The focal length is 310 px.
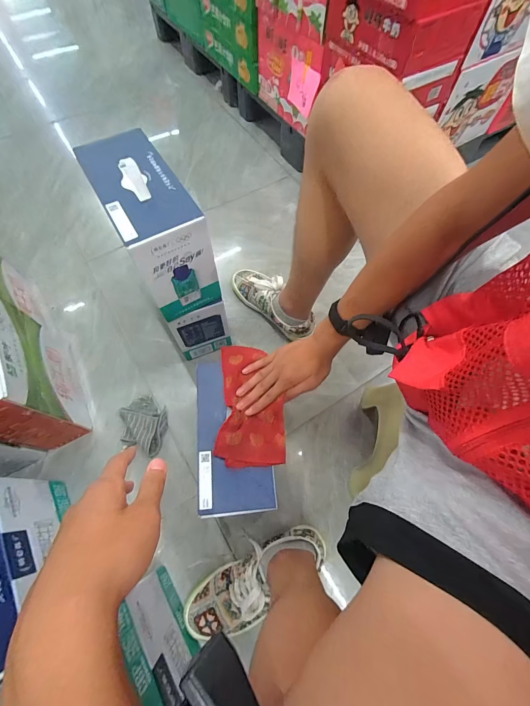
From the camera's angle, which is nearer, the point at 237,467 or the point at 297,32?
the point at 237,467

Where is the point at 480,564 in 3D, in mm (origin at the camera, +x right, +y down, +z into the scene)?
(187, 183, 266)

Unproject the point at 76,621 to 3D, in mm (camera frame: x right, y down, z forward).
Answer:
(-95, 136, 155)

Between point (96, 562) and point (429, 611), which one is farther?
point (429, 611)

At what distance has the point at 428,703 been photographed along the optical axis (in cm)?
19.1

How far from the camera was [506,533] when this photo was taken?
0.965ft

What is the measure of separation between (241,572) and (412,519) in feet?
1.295

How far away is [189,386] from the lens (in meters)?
0.782

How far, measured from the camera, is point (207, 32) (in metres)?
1.083

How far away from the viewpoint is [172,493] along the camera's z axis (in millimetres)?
684

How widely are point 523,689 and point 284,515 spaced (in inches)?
19.72

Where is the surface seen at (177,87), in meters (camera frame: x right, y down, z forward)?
(-0.402, -1.217, 1.405)

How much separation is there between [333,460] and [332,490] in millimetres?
65

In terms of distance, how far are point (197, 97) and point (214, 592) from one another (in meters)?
1.541

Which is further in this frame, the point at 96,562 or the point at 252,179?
the point at 252,179

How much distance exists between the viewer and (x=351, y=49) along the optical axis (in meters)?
0.737

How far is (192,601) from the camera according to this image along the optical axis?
1.890ft

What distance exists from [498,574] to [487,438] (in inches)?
4.36

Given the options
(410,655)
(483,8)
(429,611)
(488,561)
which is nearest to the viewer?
(410,655)

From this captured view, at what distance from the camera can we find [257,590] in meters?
0.529

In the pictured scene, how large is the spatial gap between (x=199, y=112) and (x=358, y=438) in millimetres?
1269

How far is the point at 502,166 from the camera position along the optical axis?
24.7 centimetres

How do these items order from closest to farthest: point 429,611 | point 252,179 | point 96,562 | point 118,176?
point 96,562, point 429,611, point 118,176, point 252,179
